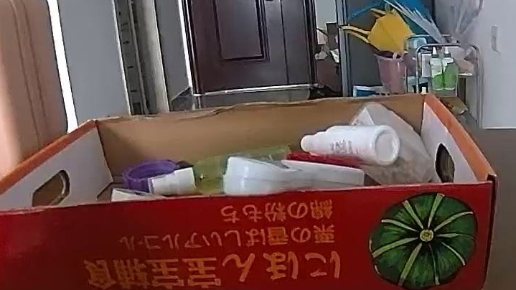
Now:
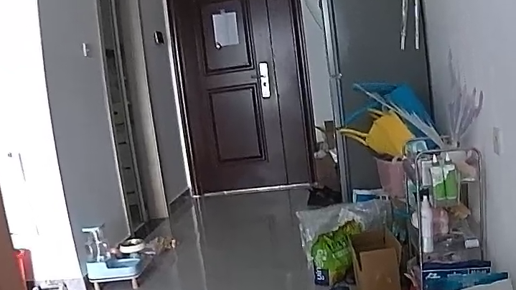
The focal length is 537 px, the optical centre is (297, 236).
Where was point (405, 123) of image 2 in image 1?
[406, 21]
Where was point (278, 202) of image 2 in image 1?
[278, 99]
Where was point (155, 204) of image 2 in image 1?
[157, 102]
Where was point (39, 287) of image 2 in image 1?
hidden
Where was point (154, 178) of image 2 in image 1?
[157, 76]
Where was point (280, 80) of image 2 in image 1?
out of view
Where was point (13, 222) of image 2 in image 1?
hidden
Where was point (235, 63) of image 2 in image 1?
out of view
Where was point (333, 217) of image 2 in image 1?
hidden
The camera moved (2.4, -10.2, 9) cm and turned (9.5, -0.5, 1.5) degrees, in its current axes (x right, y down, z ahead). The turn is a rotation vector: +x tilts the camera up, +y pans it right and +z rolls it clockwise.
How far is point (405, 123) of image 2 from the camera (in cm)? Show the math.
Same point in image 1: (406, 21)
Lens distortion: too large to triangulate
Estimated depth ≈ 243.6 cm
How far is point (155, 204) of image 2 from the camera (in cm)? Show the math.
Same point in image 1: (157, 102)
Lens distortion: too large to triangulate
Estimated depth ≈ 407.2 cm
